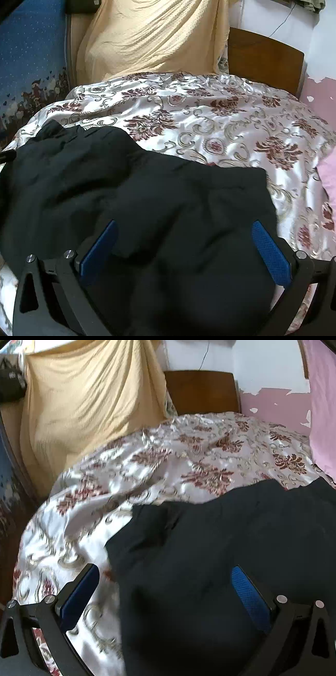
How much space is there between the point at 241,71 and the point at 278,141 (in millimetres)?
1032

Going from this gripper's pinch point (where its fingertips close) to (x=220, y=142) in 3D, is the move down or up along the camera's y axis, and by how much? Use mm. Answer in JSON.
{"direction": "up", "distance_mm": 109}

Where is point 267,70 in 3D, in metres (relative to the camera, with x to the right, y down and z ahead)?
(0.833, -0.862, 0.987)

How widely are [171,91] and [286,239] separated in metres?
0.731

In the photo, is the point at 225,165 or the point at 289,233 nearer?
the point at 289,233

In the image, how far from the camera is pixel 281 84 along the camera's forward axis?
3.280 ft

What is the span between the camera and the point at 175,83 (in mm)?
813

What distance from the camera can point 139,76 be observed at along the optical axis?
770 mm

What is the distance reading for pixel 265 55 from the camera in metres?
0.911

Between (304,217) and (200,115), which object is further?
(200,115)

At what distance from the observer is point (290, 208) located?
216 mm

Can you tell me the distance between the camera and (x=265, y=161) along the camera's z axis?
344mm

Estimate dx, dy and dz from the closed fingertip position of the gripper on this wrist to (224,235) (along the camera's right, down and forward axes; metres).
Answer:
(0.047, 0.031, 0.026)

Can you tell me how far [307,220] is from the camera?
0.622ft

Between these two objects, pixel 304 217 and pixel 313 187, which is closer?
pixel 304 217

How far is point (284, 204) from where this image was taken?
23.3cm

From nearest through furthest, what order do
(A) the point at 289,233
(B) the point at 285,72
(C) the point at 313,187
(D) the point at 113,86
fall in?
1. (A) the point at 289,233
2. (C) the point at 313,187
3. (D) the point at 113,86
4. (B) the point at 285,72

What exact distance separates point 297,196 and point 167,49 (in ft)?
3.616

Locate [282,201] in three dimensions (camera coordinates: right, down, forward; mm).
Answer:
(217, 61, 241)

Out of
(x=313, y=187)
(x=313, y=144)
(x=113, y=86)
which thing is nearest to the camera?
(x=313, y=187)

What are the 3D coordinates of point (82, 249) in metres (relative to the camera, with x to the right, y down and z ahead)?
(-0.049, 0.044, 0.071)

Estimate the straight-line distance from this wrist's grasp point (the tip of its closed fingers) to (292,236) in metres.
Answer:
0.197

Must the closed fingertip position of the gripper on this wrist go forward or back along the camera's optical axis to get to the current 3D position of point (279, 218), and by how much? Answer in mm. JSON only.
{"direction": "forward", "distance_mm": 88}

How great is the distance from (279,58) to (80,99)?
149.2 cm

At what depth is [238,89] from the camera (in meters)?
0.899

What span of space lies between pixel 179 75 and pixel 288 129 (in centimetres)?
75.7

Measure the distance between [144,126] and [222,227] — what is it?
1.114 feet
